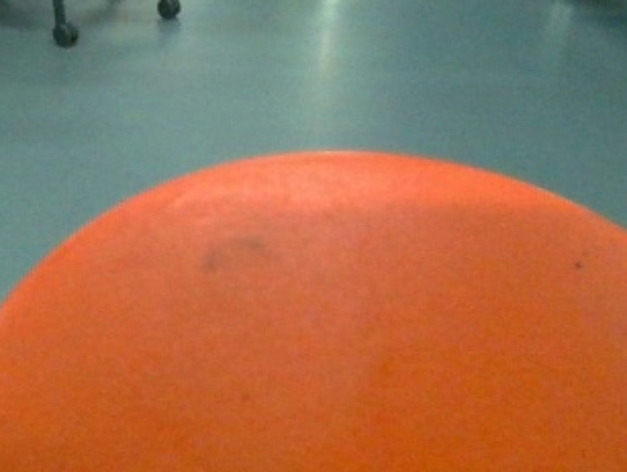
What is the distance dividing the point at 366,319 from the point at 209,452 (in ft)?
0.071

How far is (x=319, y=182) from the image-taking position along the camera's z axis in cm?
10.3

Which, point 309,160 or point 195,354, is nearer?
point 195,354

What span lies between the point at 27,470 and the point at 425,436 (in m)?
0.037

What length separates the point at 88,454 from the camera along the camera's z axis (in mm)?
74

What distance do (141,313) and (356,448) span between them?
0.087 ft

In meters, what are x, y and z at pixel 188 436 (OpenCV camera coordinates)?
(-0.012, 0.018, 0.075)

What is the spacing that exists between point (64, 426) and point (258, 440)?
0.061 feet

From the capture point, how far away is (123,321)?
0.276ft

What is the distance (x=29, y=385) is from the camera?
7.9 cm

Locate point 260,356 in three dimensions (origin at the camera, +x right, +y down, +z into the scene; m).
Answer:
(-0.005, 0.012, 0.081)

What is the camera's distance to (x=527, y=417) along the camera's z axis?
8.0 cm

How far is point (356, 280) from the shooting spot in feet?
0.293

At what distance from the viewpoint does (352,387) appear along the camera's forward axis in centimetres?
7.9

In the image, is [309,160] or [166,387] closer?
[166,387]

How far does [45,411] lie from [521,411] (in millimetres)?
45

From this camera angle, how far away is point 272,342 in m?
0.083

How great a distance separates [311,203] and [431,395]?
0.096 ft

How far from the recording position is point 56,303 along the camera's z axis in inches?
3.41

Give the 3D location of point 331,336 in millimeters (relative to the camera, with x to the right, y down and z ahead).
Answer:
(2, 10, 83)
